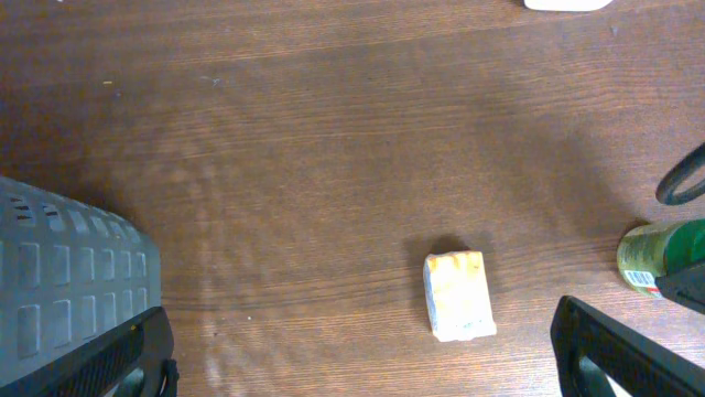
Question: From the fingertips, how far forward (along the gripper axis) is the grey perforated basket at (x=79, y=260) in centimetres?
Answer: About 12.6cm along the axis.

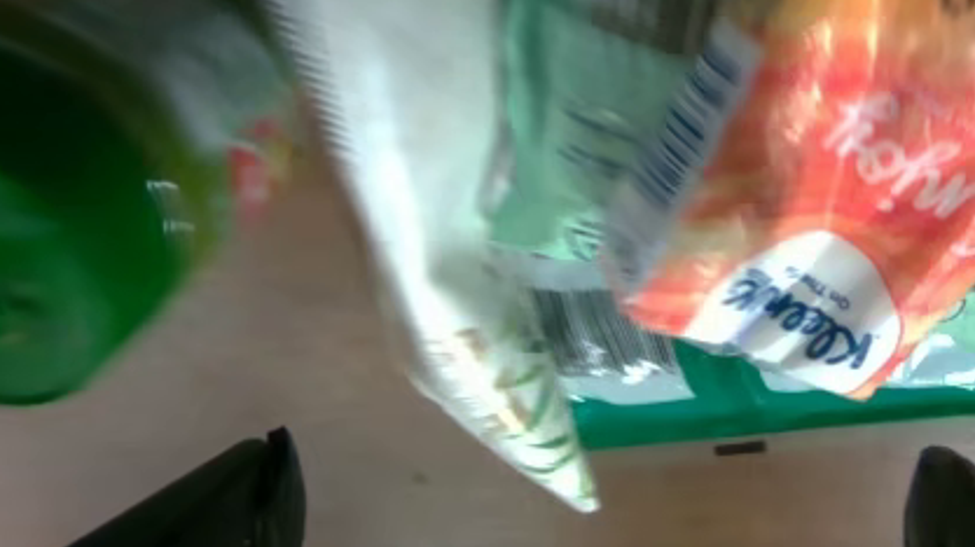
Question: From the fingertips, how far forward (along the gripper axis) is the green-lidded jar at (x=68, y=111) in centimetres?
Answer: About 4.8cm along the axis.

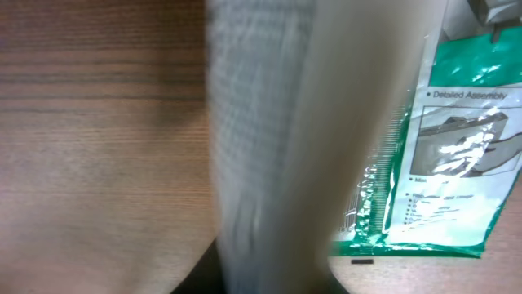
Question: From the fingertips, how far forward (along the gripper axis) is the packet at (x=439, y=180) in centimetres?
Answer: About 5.2cm along the axis.

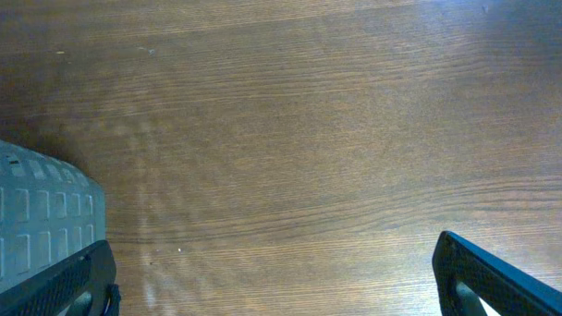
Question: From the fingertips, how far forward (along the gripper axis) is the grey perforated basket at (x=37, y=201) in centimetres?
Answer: About 12.6cm along the axis.

